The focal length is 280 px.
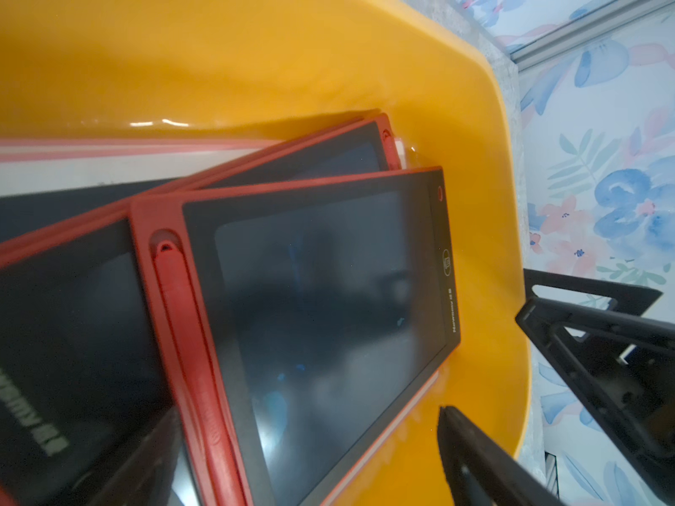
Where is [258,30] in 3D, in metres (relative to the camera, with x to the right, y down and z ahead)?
(-0.025, -0.066, 0.088)

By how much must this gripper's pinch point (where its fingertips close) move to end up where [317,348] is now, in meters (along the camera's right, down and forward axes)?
(-0.001, -0.009, 0.041)

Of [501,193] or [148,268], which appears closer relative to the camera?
[148,268]

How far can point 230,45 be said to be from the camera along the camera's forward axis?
8.9 centimetres

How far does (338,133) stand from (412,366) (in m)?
0.146

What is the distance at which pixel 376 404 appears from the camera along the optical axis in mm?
167

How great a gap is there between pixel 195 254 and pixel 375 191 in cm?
10.7

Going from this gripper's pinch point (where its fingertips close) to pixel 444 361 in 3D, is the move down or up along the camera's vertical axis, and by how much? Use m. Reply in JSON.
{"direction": "down", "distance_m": 0.027}

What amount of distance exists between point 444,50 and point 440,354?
7.23 inches

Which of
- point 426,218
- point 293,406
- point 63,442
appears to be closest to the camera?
point 63,442

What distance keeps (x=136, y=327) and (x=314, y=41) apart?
0.364 feet

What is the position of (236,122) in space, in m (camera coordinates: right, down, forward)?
(-0.047, -0.056, 0.127)

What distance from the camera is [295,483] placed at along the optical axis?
0.402 ft

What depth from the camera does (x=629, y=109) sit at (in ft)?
1.637

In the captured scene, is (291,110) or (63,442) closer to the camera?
(63,442)

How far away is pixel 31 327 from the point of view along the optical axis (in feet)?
0.225

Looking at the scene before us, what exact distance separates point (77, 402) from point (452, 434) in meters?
0.111

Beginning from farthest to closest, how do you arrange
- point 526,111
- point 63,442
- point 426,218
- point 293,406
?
point 526,111, point 426,218, point 293,406, point 63,442

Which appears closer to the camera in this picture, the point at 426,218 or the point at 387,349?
the point at 387,349

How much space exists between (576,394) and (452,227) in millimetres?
127

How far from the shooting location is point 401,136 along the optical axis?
0.712 ft

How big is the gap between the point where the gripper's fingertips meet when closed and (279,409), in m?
0.032

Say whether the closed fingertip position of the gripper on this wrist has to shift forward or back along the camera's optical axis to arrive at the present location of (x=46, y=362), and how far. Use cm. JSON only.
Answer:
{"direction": "back", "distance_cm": 2.4}

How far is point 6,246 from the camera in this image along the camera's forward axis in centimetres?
6.6

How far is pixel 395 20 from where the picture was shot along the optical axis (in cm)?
11.1

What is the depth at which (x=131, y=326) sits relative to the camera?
0.084 meters

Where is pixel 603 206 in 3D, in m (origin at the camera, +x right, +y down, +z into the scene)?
(0.452, -0.074, 0.532)
